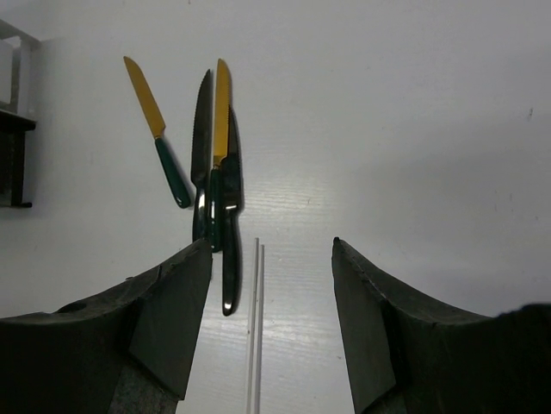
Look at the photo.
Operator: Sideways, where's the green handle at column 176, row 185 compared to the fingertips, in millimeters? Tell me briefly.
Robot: Close to 103 mm left.
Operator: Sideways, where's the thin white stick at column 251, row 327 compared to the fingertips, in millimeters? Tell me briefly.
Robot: Close to 23 mm left.
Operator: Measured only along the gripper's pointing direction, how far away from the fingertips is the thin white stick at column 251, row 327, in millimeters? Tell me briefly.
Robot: 32 mm or so.
